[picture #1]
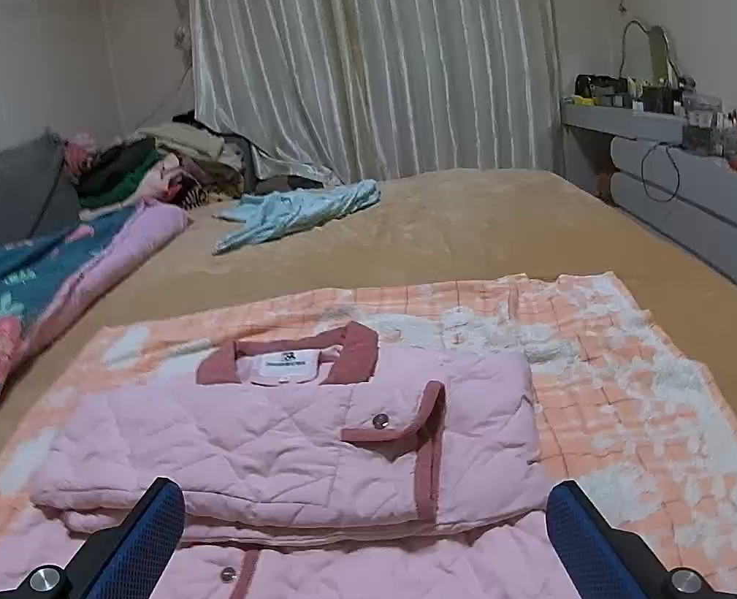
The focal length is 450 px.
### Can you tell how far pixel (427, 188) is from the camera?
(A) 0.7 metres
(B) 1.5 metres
(B)

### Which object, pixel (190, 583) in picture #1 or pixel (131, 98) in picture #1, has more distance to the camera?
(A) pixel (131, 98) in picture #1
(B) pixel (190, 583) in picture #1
(A)

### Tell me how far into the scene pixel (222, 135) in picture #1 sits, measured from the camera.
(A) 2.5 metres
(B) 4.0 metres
(A)

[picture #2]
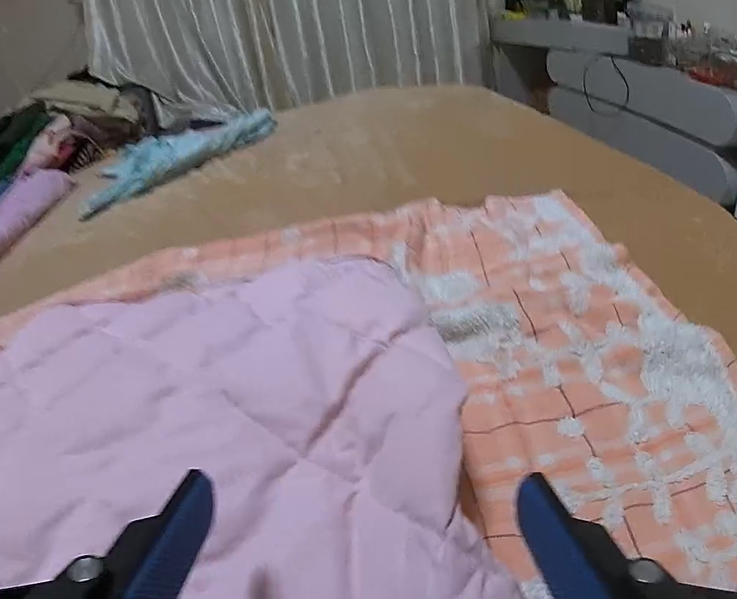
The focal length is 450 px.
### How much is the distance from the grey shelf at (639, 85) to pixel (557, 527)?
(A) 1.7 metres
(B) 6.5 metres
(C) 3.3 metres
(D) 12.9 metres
(A)

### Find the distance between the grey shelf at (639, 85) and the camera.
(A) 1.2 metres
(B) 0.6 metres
(A)

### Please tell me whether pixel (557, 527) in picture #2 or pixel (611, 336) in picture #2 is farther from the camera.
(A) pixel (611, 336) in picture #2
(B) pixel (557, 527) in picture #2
(A)

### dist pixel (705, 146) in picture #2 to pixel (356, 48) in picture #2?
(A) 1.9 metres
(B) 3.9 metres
(A)

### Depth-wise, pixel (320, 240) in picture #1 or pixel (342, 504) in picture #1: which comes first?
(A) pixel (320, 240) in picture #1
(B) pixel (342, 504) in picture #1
(B)

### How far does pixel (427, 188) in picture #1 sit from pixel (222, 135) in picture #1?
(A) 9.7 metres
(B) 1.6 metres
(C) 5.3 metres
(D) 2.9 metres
(B)

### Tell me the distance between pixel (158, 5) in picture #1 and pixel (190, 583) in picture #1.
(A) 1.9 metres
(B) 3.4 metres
(B)

